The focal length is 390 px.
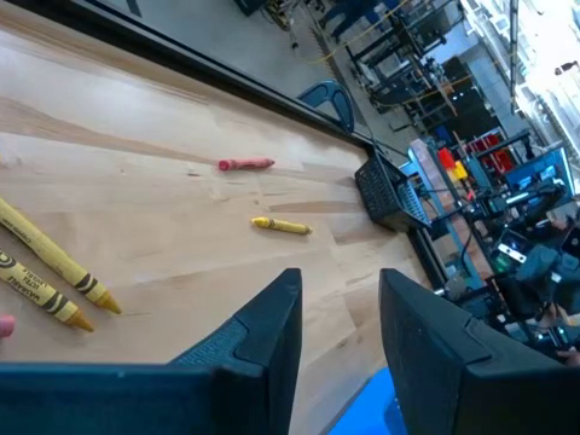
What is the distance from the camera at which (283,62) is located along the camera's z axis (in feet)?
12.386

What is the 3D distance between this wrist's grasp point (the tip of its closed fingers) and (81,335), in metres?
0.141

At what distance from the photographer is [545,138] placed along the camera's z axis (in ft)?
13.363

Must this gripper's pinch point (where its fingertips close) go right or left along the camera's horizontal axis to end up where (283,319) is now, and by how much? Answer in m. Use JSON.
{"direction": "left", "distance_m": 0.017}

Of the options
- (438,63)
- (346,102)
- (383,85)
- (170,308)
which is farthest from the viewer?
(383,85)

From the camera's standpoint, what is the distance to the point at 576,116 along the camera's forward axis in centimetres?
389.7

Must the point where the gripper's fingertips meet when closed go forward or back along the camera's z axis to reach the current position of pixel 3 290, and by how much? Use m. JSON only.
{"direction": "forward", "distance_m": 0.060}

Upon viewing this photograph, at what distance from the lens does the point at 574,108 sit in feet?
12.807

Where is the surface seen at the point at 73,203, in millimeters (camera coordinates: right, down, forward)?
(-116, -7, 214)

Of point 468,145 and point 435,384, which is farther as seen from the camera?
point 468,145

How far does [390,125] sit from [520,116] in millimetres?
1455

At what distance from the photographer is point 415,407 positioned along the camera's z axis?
0.254 ft

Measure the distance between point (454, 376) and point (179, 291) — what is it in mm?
206

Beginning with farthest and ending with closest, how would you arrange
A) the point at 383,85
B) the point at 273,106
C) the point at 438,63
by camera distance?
the point at 383,85 > the point at 438,63 > the point at 273,106

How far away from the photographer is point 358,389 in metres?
0.350

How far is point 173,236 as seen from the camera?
0.262 meters

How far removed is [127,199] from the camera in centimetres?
24.5

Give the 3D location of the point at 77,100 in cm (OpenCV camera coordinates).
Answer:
(-13.2, -7.3, 24.9)

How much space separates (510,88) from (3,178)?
494.2 centimetres

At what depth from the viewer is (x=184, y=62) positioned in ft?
1.165

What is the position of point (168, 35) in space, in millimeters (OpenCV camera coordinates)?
(-104, -156, 340)

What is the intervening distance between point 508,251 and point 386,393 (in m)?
0.392

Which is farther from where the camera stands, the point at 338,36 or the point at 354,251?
the point at 338,36

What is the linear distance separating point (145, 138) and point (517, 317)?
2.088 ft

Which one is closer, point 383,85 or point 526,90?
point 526,90

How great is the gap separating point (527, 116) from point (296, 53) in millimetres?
2608

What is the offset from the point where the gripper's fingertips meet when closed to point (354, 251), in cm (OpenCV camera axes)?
(6.8, 2.4, 39.2)
